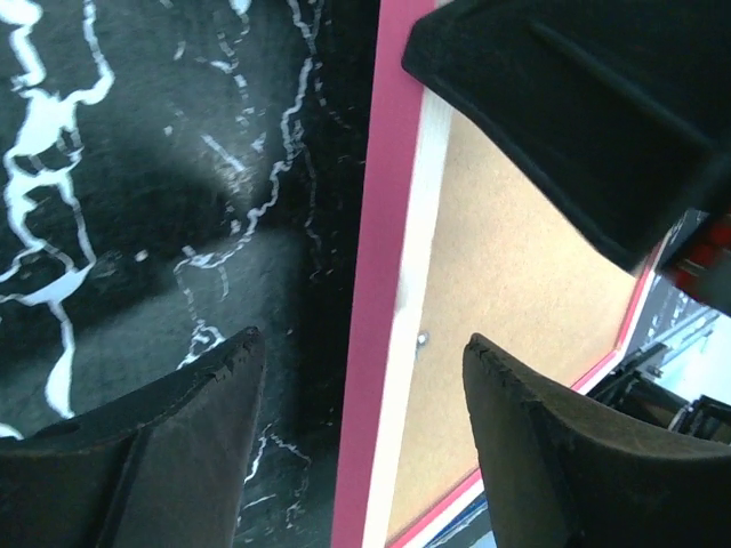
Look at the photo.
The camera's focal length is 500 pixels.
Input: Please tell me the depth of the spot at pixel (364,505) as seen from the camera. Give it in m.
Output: 0.195 meters
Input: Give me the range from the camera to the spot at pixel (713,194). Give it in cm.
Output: 7.5 centimeters
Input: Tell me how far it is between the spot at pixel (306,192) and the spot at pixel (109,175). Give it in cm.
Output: 6.7 centimeters
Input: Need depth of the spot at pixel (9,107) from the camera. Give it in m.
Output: 0.119 meters
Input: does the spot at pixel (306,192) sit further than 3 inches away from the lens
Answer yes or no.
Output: yes
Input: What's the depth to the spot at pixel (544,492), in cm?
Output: 8.0 centimeters
